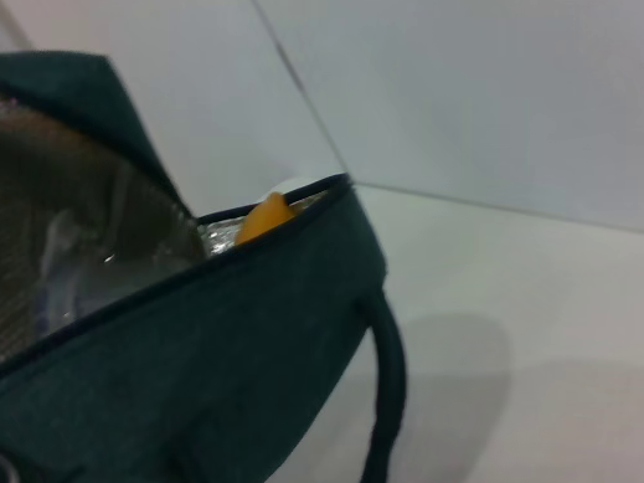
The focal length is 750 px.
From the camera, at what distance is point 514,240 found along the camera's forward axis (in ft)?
1.758

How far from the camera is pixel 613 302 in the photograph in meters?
0.442

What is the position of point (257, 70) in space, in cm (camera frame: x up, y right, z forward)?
(15.8, -5.9, 69.4)

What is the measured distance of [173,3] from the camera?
72.1 cm

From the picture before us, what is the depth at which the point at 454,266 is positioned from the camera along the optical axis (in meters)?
0.543

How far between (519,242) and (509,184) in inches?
1.82

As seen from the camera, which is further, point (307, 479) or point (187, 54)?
point (187, 54)

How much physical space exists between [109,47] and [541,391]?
0.703m

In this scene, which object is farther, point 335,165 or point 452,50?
point 335,165

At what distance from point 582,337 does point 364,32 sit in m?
0.267

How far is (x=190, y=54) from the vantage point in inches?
30.24

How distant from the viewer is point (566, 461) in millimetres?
367

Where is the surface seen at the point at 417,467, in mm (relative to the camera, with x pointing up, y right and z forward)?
(-121, 51, 405)

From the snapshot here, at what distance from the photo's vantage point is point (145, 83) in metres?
0.910

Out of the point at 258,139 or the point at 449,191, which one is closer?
the point at 449,191

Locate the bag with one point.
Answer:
(217, 361)

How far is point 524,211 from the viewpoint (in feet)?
1.828
